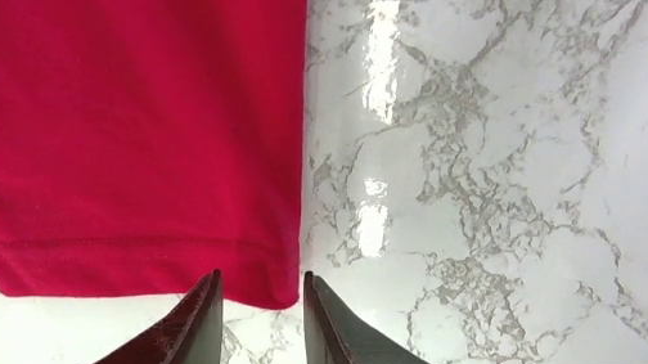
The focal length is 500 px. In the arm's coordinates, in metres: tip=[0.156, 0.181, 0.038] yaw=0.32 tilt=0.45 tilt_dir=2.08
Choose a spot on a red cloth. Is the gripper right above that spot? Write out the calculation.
Red cloth: at (80, 73)
Going straight down, the gripper lands at: (266, 253)
Error right in the picture ≈ -0.057 m
Error up in the picture ≈ 0.057 m
Picture right, in the arm's axes = (cos(yaw), sin(yaw)) = (cos(0.32), sin(0.32)) = (0.949, 0.315)
Picture up, in the arm's axes = (-sin(yaw), cos(yaw)) = (-0.315, 0.949)
Move = error right · picture right + error up · picture up = -0.057 · (0.949, 0.315) + 0.057 · (-0.315, 0.949) = (-0.072, 0.036) m
New position = tip + move = (0.156, 0.181) + (-0.072, 0.036) = (0.084, 0.217) m
Distance to move = √((-0.072)² + 0.036²) = 0.080 m
Lined up (within 0.02 m)? 0.080 ≥ 0.02, so no
